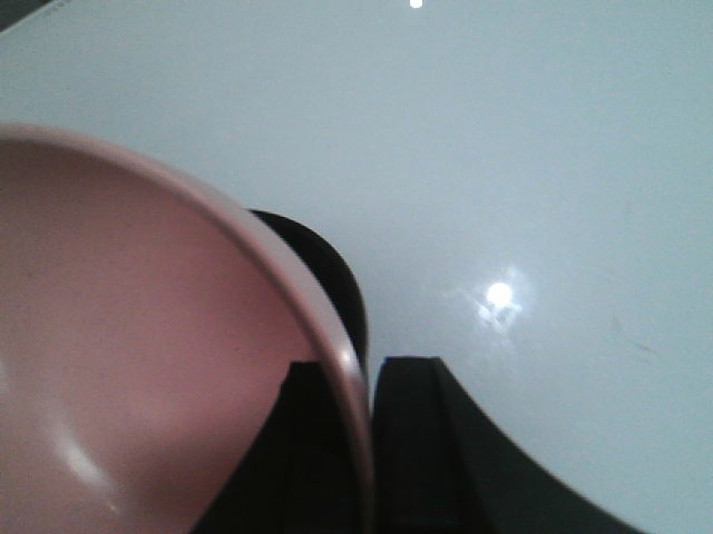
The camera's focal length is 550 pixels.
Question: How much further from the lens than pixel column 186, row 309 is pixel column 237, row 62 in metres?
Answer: 0.374m

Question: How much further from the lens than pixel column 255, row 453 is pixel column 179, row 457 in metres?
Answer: 0.066m

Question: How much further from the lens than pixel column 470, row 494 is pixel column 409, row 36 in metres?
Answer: 0.440m

